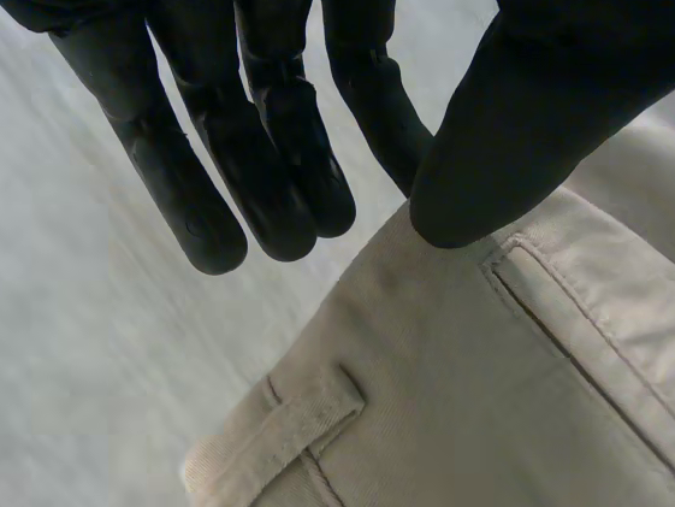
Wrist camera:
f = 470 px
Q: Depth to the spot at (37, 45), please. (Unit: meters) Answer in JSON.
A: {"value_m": 0.666}
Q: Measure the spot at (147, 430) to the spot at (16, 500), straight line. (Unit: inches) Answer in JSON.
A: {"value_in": 6.5}
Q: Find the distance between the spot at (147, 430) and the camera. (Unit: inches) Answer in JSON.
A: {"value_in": 25.9}
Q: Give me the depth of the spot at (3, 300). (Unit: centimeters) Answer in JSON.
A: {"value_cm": 60.2}
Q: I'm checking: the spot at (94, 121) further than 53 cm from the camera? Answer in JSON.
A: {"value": true}
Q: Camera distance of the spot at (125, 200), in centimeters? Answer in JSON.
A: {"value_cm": 68.9}
